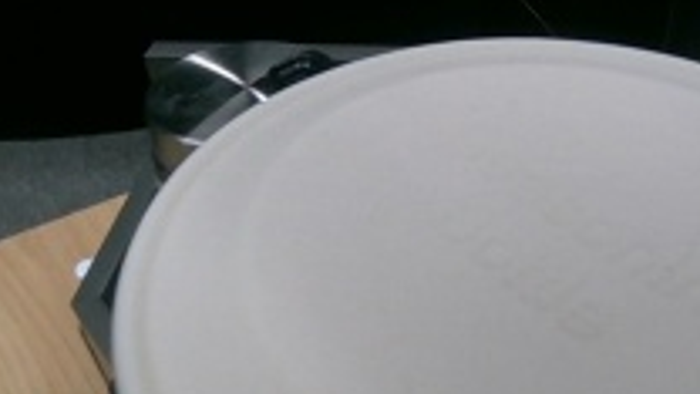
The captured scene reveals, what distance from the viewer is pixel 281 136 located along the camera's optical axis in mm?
92

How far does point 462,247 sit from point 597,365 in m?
0.019

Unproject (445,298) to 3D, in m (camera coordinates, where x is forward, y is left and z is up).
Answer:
(0.074, -0.010, -0.010)

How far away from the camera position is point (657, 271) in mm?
75

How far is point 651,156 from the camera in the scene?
87 mm

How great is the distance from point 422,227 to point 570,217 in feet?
0.056

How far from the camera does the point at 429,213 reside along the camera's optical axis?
82mm

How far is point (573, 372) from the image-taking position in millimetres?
67

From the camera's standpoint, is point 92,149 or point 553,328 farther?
point 92,149

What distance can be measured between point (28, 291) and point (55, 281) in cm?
1.5

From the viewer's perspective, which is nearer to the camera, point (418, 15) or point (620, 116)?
point (620, 116)

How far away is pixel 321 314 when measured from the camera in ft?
0.240

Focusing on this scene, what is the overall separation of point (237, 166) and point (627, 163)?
47 millimetres

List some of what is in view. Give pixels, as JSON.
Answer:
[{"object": "silver lid", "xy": [217, 85]}]

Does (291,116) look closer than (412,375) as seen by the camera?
No

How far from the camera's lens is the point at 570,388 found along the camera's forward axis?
6.5 centimetres

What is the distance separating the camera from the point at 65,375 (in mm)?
398

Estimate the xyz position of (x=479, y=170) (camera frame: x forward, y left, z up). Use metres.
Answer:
(0.087, -0.016, 0.003)
